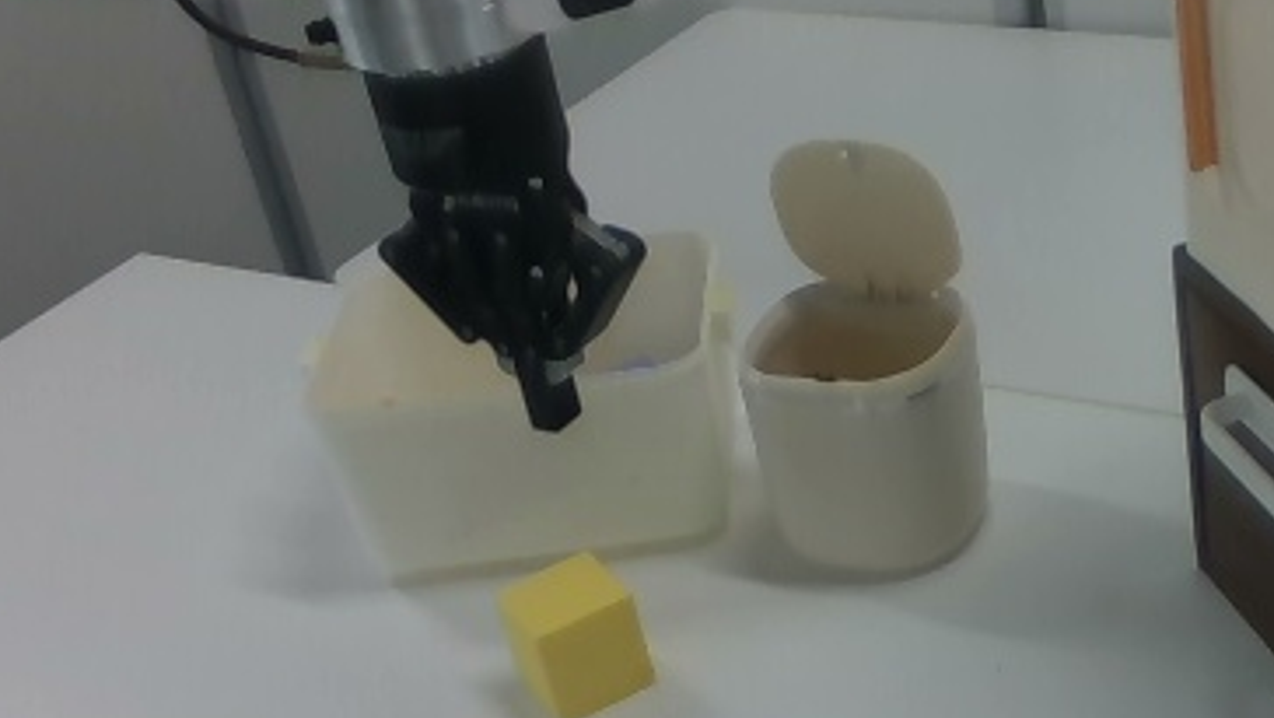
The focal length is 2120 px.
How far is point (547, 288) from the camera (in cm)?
91.9
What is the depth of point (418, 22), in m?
0.818
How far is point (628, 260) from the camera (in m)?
0.890
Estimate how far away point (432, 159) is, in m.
0.856
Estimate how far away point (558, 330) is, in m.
0.912
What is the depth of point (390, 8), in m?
0.815
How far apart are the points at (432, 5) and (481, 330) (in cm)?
16.7
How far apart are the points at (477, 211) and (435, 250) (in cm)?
4.4
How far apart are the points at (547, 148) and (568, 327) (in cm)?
7.9
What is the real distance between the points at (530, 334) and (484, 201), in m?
0.062
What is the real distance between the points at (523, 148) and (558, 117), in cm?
2.5
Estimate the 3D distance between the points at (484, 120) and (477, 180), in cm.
2.5
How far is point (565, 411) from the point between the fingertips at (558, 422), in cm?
1.7
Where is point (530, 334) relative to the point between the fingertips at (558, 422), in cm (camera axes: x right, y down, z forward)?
-0.5, -3.6, -4.0
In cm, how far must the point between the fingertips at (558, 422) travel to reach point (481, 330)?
5.5
